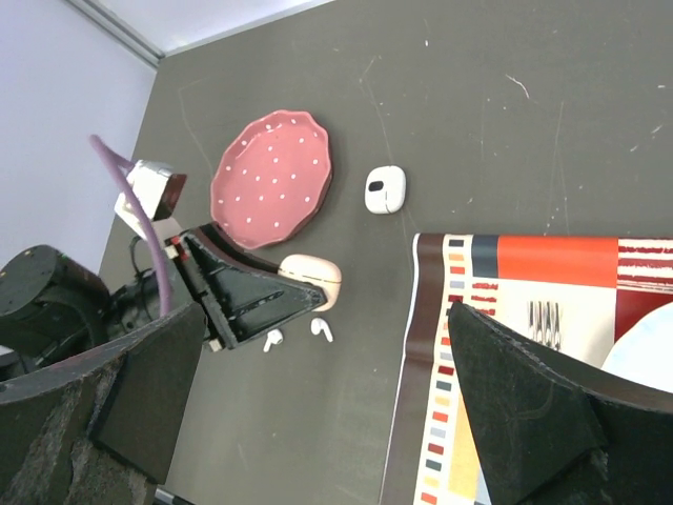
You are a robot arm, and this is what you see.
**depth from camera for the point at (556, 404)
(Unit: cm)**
7.9 cm.

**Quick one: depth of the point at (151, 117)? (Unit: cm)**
77.2 cm.

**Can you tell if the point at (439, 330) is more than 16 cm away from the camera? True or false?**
True.

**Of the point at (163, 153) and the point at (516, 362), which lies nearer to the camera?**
The point at (516, 362).

